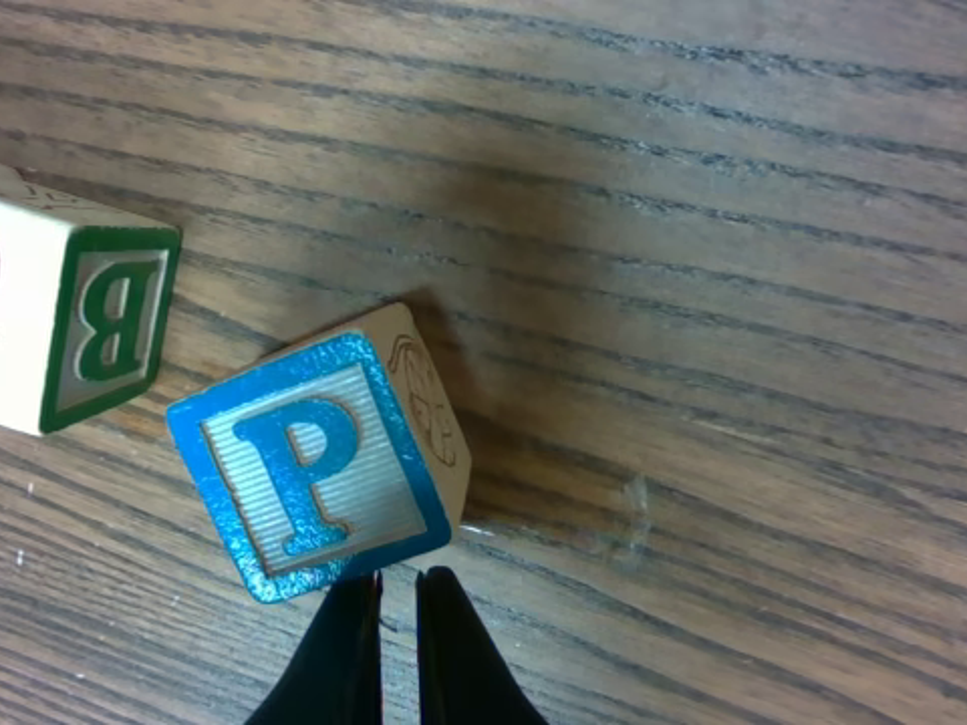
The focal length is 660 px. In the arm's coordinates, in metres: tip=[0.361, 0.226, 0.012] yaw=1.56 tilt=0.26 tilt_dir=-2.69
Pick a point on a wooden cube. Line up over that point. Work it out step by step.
Wooden cube: at (11, 278)
Spot straight below the gripper: (432, 537)
Offset right in the image ≈ -0.052 m
Offset up in the image ≈ 0.046 m
Image right, in the arm's axes = (cos(yaw), sin(yaw)) = (cos(1.56), sin(1.56)) = (0.011, 1.000)
Image up, in the arm's axes = (-sin(yaw), cos(yaw)) = (-1.000, 0.011)
Move = offset right × image right + offset up × image up = -0.052 × (0.011, 1.000) + 0.046 × (-1.000, 0.011) = (-0.047, -0.051) m
Goal = tip + move = (0.361, 0.226) + (-0.047, -0.051) = (0.314, 0.175) m
Distance to move = √((-0.047)² + (-0.051)²) = 0.069 m
Lined up before moving (within 0.02 m)? 0.069 ≥ 0.02, so no
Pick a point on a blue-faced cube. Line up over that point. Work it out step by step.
Blue-faced cube: at (319, 442)
Spot straight below the gripper: (432, 537)
Offset right in the image ≈ -0.011 m
Offset up in the image ≈ 0.027 m
Image right, in the arm's axes = (cos(yaw), sin(yaw)) = (cos(1.56), sin(1.56)) = (0.011, 1.000)
Image up, in the arm's axes = (-sin(yaw), cos(yaw)) = (-1.000, 0.011)
Move = offset right × image right + offset up × image up = -0.011 × (0.011, 1.000) + 0.027 × (-1.000, 0.011) = (-0.027, -0.011) m
Goal = tip + move = (0.361, 0.226) + (-0.027, -0.011) = (0.334, 0.215) m
Distance to move = √((-0.027)² + (-0.011)²) = 0.029 m
Lined up before moving (within 0.02 m)? 0.029 ≥ 0.02, so no
